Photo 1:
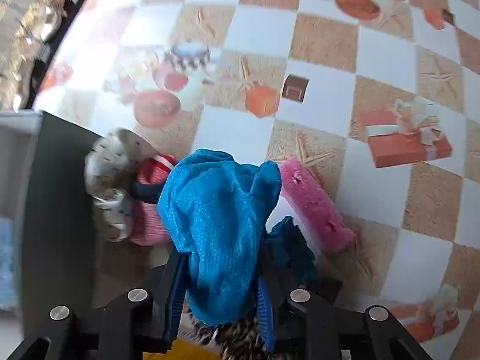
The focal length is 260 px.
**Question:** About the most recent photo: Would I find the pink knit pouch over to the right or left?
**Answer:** left

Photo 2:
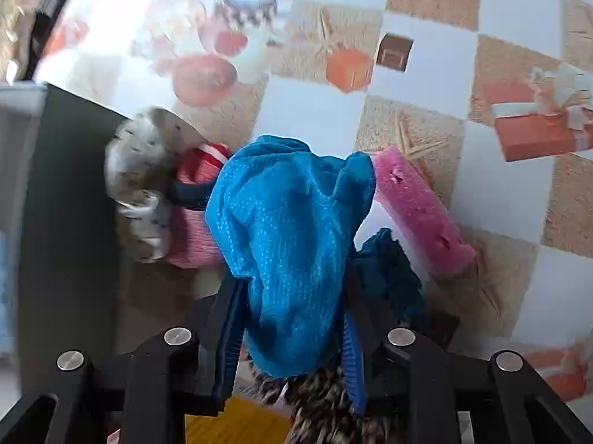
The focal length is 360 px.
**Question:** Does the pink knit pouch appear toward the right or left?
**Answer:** left

